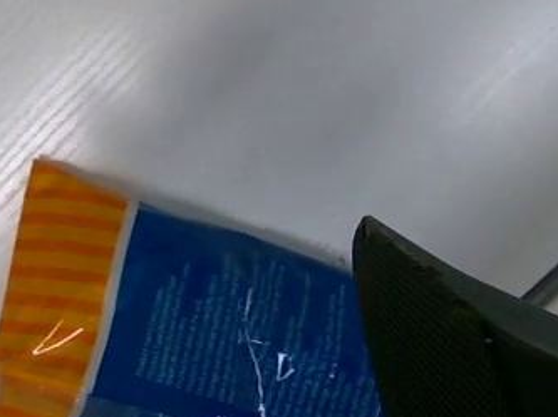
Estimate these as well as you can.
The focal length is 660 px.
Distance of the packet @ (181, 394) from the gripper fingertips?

14.7 cm

